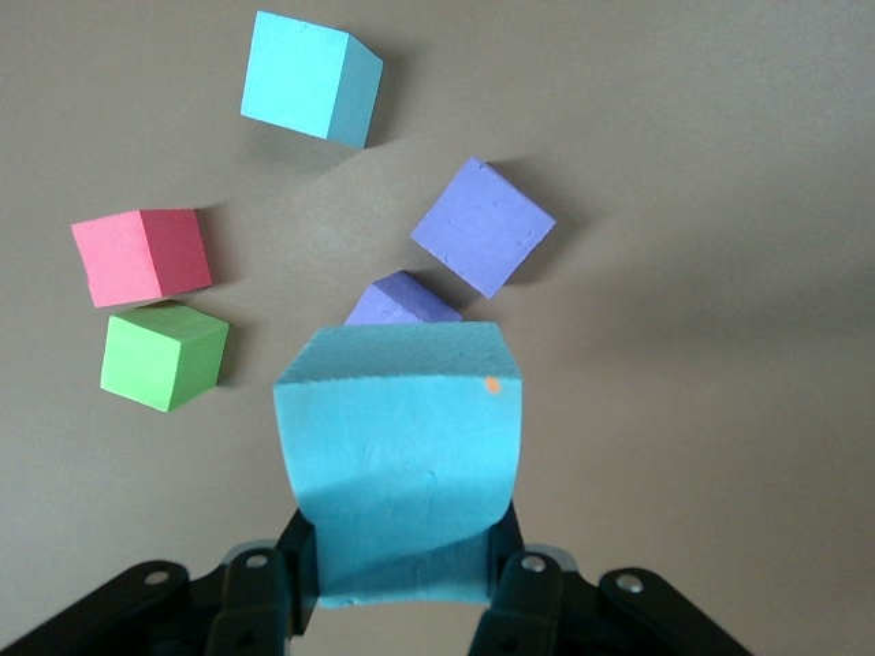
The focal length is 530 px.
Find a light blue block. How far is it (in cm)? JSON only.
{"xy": [399, 416], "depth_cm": 12.4}
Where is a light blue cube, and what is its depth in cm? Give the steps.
Position in the image: (311, 74)
Edge pixels: (249, 63), (375, 96)
Size in pixels = sqrt((375 - 249)^2 + (96 - 63)^2) = 130 px
Actual size ≈ 8.0 cm
Depth = focal length * actual size / size in pixels = 530 * 8.0 / 130 = 32.6 cm
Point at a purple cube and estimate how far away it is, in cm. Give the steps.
Position in the image: (481, 228)
Edge pixels: (441, 195), (522, 260)
Size in pixels = sqrt((522 - 441)^2 + (260 - 195)^2) = 104 px
Actual size ≈ 6.0 cm
Depth = focal length * actual size / size in pixels = 530 * 6.0 / 104 = 30.6 cm
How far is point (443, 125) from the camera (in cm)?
35.6
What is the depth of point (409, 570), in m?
0.14
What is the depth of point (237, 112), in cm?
38.3
